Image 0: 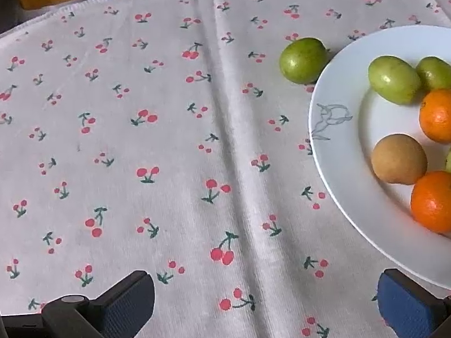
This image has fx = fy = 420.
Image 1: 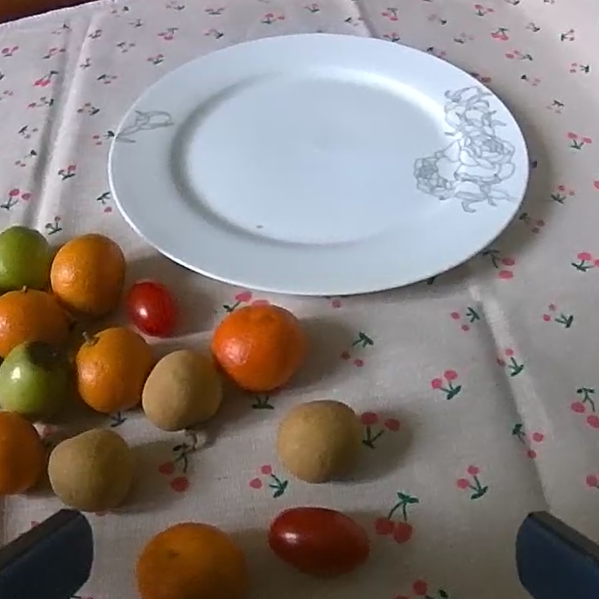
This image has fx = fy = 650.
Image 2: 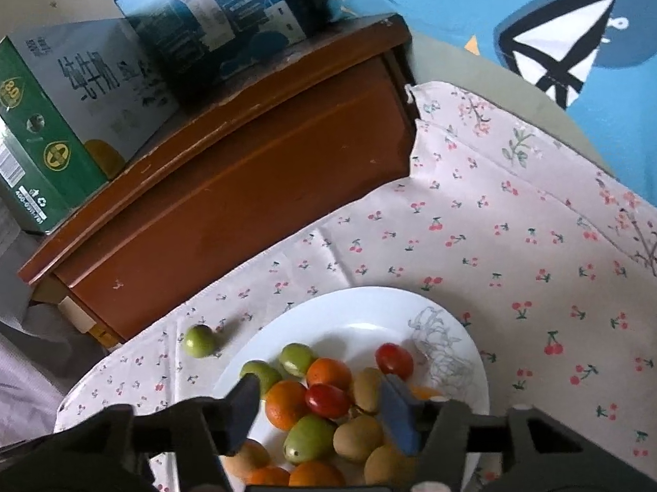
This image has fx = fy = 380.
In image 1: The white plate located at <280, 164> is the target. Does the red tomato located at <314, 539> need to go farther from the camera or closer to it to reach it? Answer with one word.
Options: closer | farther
farther
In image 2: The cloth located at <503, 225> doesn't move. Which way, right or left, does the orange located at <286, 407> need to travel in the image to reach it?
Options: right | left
right
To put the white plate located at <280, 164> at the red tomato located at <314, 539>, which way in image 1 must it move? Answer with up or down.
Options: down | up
down
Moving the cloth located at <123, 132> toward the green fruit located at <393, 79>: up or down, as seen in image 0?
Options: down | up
up
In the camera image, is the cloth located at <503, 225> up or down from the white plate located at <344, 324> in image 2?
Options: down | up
up
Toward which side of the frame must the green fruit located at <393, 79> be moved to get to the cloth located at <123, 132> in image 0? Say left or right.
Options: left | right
left
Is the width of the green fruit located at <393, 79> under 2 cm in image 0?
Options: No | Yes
No
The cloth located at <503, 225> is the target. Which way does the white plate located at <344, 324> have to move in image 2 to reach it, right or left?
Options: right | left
right
